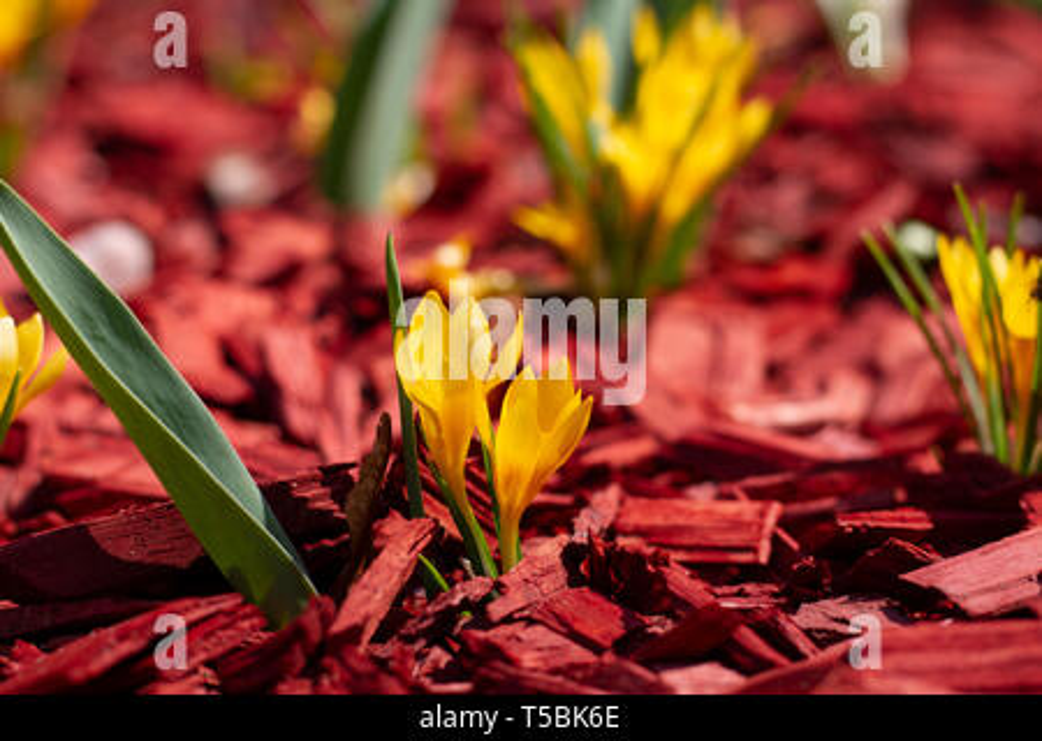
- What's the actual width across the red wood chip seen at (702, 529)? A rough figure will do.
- Approximately 2 cm
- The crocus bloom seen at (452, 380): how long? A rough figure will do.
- Approximately 5 cm
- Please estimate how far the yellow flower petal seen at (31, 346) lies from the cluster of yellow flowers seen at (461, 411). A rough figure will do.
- Approximately 12 cm
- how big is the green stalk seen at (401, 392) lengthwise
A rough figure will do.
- Approximately 7 cm
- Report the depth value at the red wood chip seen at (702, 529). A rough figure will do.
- Approximately 48 cm
